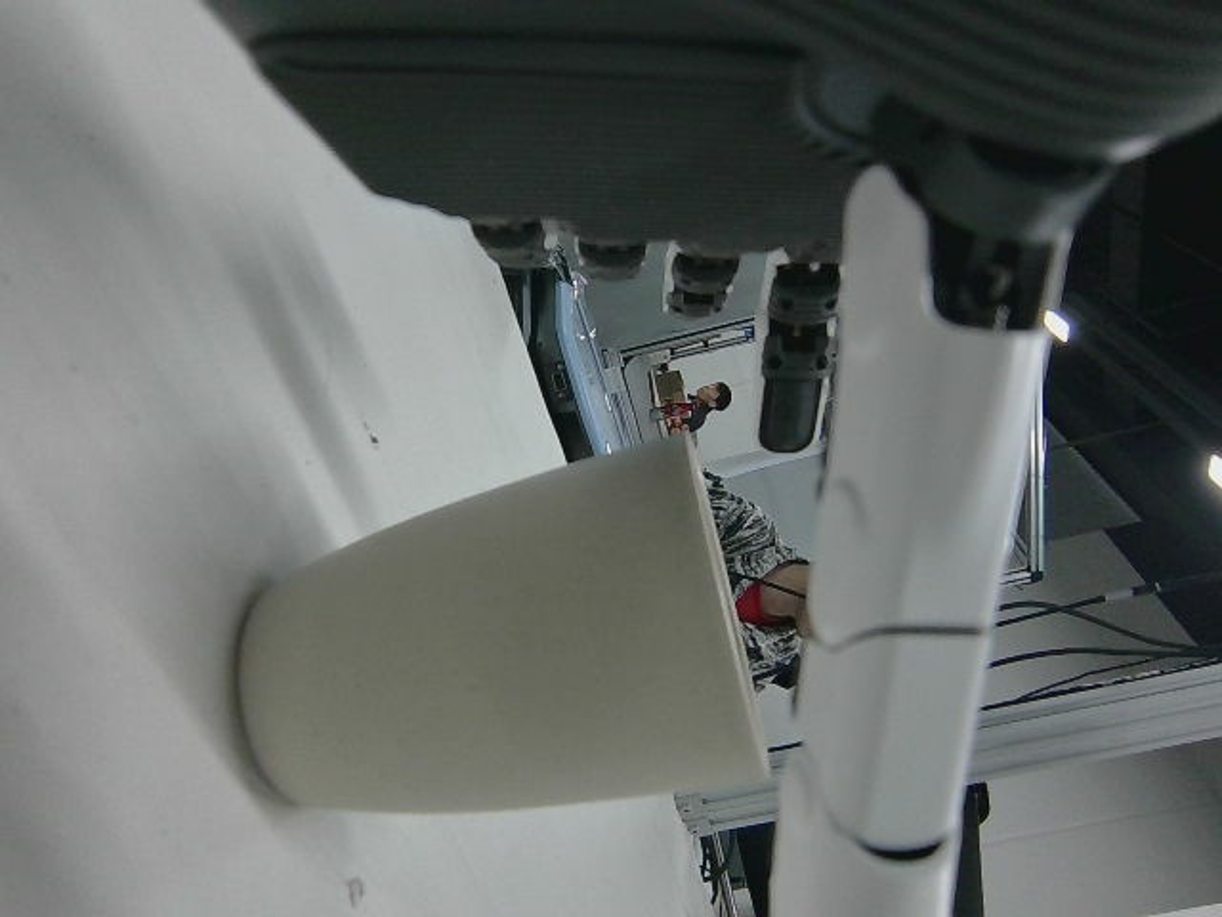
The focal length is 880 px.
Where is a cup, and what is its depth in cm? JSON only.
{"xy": [501, 660], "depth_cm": 16.7}
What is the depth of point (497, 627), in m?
0.169
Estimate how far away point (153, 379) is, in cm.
18.6
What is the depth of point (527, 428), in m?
0.556
